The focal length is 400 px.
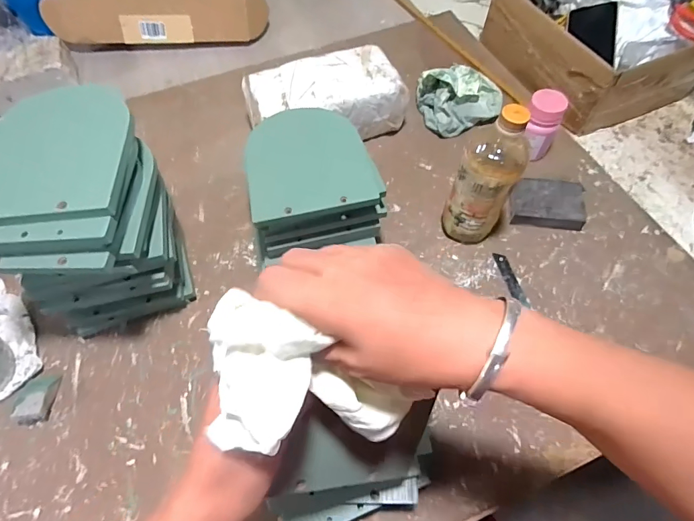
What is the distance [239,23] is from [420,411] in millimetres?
810

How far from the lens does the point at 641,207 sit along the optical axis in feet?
2.020

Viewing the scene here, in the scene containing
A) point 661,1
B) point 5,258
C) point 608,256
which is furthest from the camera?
point 661,1

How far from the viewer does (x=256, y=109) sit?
58.8 cm

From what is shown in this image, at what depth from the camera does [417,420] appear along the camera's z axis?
331mm

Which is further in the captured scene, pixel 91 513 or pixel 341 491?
pixel 91 513

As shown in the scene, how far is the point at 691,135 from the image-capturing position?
69.4cm

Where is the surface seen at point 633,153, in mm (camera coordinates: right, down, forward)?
(495, -185, 683)

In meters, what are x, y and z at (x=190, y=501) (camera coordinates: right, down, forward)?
(-0.088, 0.135, 0.222)

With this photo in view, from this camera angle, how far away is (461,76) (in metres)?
0.671

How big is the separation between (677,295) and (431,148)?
40.5 cm

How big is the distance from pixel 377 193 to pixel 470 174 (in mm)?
114

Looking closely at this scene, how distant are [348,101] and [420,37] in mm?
329

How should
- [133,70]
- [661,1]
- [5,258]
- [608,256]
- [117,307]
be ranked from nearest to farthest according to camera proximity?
[5,258] → [117,307] → [608,256] → [661,1] → [133,70]

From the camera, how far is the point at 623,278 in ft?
1.777

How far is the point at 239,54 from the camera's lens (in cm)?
80.2

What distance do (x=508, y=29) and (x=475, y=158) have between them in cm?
46.1

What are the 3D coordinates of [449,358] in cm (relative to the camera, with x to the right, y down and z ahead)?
(5.1, 4.9, 19.6)

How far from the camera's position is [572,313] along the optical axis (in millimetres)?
518

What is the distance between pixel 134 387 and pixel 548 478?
1.601 ft

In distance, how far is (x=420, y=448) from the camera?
1.230ft

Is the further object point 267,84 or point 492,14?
point 492,14
